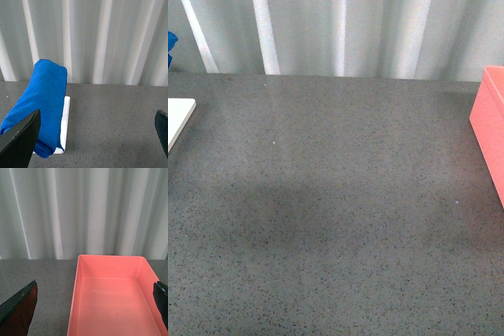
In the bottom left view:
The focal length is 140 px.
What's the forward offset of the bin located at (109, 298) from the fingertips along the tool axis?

Roughly 25.5 centimeters

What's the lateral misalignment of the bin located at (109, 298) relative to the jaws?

Right: 8.6 centimeters

